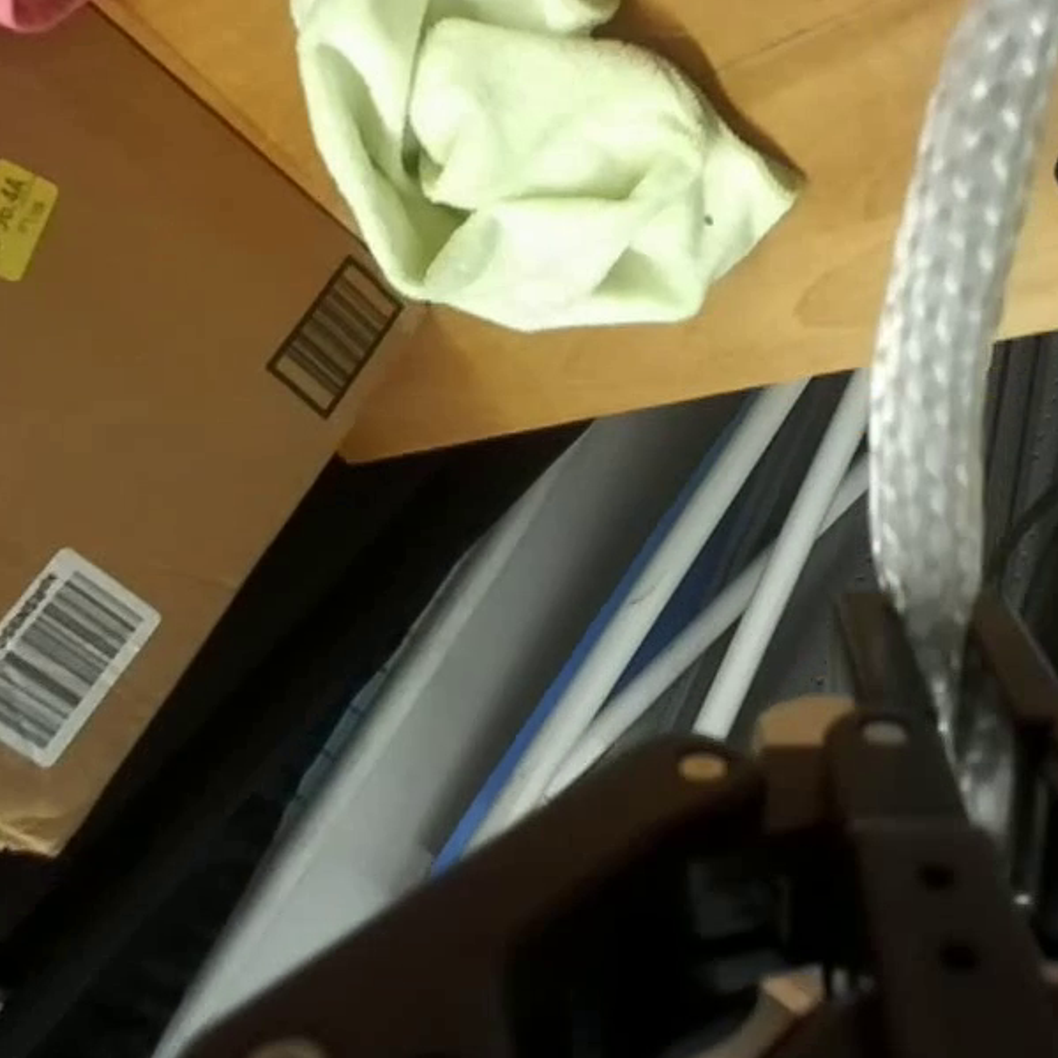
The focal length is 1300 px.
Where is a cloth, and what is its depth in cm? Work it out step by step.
Location: (555, 191)
Opposite edges: (365, 241), (619, 0)
Apparent size = sqrt((619 - 365)^2 + (241 - 0)^2) = 350 px
Actual size: about 12.0 cm
Distance from the camera = focal length * actual size / apparent size = 1300 * 12.0 / 350 = 44.6 cm
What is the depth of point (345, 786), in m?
1.105
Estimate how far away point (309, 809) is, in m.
1.091
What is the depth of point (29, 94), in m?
0.547
